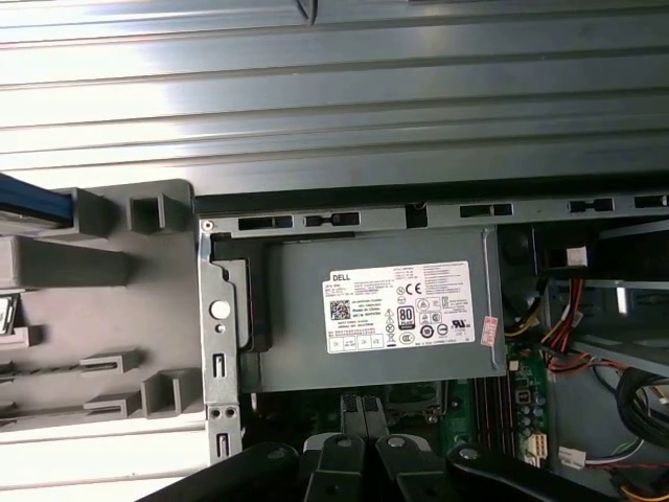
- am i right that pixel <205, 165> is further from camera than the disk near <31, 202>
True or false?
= True
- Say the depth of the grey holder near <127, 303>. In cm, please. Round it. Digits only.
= 36
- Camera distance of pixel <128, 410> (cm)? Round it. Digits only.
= 34
